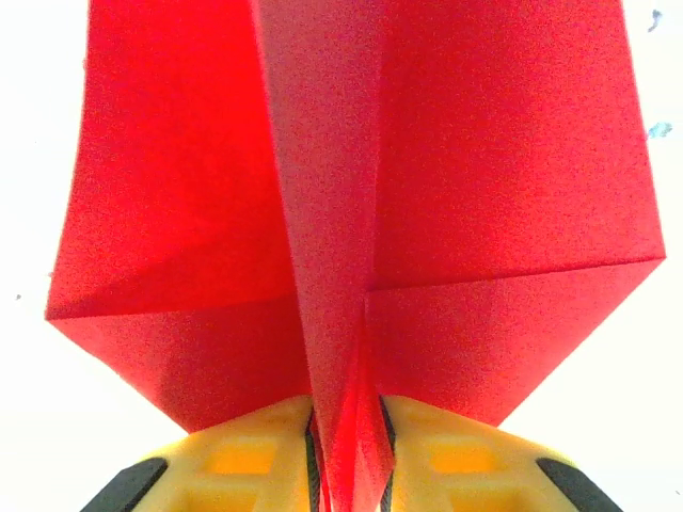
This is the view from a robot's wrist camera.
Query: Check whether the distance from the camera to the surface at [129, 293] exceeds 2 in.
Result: Yes
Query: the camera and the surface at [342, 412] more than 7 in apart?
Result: No
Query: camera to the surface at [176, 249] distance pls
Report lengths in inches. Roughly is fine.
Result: 4 in
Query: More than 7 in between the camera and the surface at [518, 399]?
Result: No
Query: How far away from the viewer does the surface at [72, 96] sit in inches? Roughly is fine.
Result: 3 in
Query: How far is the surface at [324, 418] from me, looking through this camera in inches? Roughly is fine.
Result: 3 in
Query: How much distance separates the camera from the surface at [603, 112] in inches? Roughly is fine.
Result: 3 in
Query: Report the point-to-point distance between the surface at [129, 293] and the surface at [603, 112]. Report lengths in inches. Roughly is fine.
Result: 4 in
